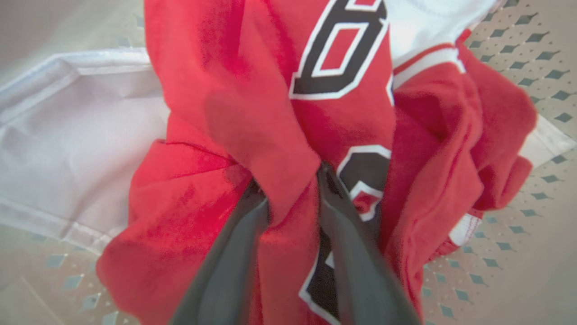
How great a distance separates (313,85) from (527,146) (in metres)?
0.16

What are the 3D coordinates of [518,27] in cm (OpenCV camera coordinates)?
(13.7, -7.6, 12.2)

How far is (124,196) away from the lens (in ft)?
0.39

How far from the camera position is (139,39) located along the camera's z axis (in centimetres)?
9.2

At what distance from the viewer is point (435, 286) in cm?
13.5

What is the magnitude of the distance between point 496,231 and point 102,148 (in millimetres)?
228

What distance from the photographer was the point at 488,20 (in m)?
0.13

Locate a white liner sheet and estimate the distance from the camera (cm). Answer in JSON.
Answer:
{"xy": [67, 136], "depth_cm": 8.9}

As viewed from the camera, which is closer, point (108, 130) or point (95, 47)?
point (95, 47)

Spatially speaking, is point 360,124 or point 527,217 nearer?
point 360,124

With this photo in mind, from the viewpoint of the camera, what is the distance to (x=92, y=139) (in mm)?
98

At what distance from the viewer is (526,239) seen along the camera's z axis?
116mm

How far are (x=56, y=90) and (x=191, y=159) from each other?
0.06 metres

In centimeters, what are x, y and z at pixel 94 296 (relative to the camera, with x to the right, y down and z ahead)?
(-9.6, 7.0, 10.2)

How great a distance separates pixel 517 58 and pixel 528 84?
1.8 cm

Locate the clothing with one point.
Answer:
(252,90)

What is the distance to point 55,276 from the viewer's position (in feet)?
0.30

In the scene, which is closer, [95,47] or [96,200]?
[95,47]

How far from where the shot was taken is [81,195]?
3.95 inches
